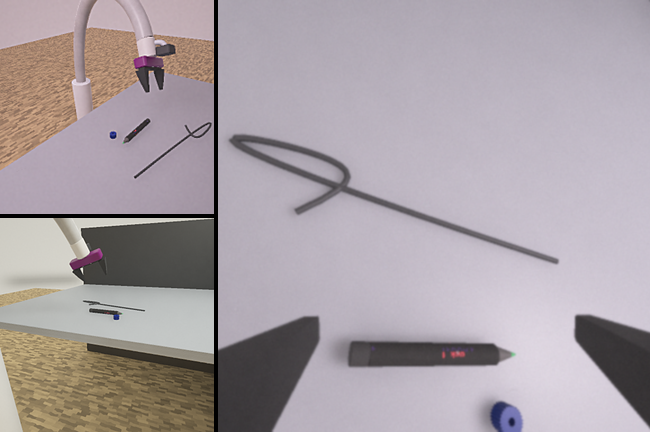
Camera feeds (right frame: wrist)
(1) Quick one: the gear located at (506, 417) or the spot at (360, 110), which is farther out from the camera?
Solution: spot at (360, 110)
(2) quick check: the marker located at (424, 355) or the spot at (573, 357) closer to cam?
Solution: marker located at (424, 355)
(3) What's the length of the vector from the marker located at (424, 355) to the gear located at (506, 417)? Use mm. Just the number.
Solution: 83
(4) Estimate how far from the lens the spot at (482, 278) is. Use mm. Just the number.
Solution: 260
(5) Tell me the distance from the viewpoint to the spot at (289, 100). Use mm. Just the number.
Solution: 246
